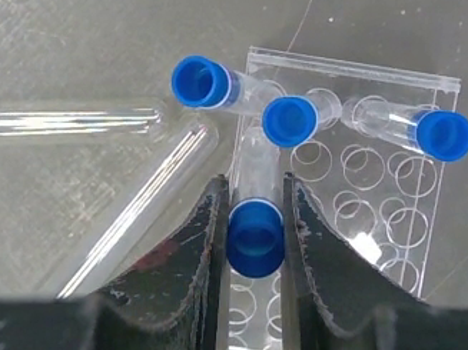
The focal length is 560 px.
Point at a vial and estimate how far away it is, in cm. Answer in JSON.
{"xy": [255, 239], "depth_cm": 11.4}
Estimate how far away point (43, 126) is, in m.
0.232
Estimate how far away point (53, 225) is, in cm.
23.5
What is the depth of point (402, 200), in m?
0.231
